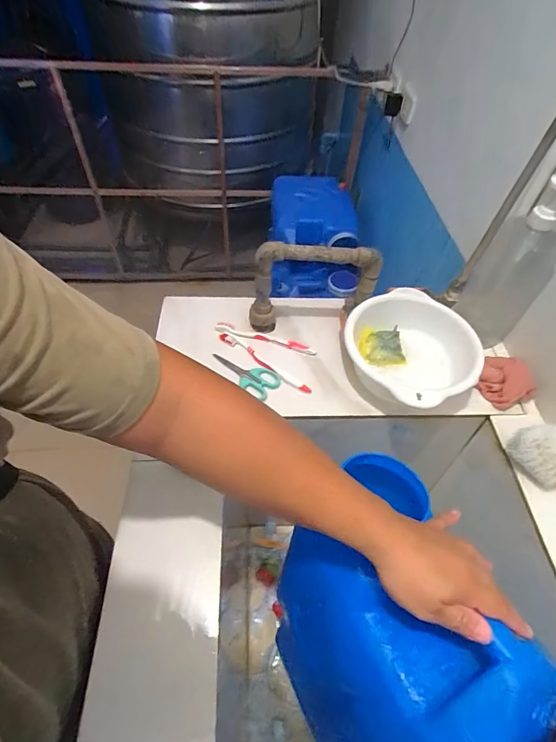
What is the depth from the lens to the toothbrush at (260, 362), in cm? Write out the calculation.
Opposite edges: (219, 332), (311, 393)
True span across the line of sight ~ 18.1 cm
Apparent span = sqrt((311 - 219)**2 + (393 - 332)**2) = 110 px
Focal length ~ 380 px
Depth = focal length * true span / apparent span = 380 * 18.1 / 110 = 62.5 cm
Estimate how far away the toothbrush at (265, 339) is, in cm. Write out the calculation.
Opposite edges: (215, 326), (316, 352)
True span across the line of sight ~ 18.0 cm
Apparent span = sqrt((316 - 215)**2 + (352 - 326)**2) = 104 px
Depth = focal length * true span / apparent span = 380 * 18.0 / 104 = 65.8 cm
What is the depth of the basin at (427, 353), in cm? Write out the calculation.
Opposite edges: (345, 348), (483, 348)
True span across the line of sight ~ 21.9 cm
Apparent span = 483 - 345 = 138 px
Depth = focal length * true span / apparent span = 380 * 21.9 / 138 = 60.3 cm
